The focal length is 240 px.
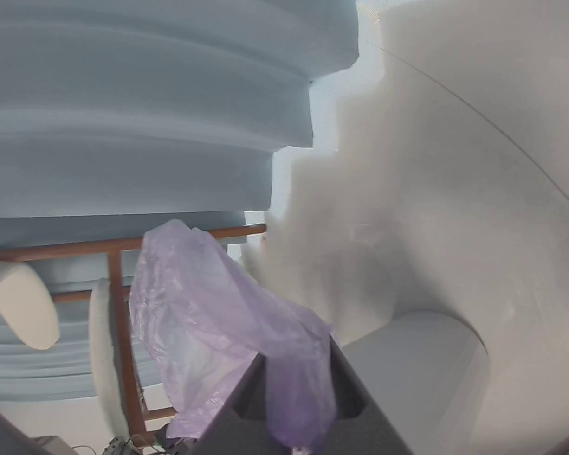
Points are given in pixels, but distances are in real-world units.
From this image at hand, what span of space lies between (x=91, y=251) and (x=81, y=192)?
0.141 meters

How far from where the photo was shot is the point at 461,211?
0.265m

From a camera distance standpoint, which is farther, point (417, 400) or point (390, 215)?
point (390, 215)

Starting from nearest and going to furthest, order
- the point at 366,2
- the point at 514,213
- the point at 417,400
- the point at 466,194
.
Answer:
the point at 417,400, the point at 514,213, the point at 466,194, the point at 366,2

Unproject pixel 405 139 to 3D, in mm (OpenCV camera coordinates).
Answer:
(181, -129, 319)

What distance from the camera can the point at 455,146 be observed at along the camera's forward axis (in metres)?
0.261

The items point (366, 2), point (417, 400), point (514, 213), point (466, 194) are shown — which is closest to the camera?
point (417, 400)

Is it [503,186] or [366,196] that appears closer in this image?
[503,186]

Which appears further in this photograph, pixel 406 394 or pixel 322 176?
pixel 322 176

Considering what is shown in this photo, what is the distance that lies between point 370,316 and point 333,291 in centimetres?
9.2

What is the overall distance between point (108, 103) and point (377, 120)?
39.4 centimetres

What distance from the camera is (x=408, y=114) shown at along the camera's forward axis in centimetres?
30.8

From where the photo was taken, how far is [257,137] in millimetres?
391

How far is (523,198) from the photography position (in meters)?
0.200

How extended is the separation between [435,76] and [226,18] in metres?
0.295

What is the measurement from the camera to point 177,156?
0.434 meters

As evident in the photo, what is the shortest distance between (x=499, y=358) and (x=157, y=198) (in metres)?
0.609

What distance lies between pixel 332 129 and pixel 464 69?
25.3 cm

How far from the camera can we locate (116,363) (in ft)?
1.173

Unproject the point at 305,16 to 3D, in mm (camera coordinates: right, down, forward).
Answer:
(23, -279, 248)

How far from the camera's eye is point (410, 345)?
0.233m

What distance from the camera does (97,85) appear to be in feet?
0.761

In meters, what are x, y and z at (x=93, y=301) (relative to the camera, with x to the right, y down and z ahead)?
(-0.374, 0.151, 0.396)
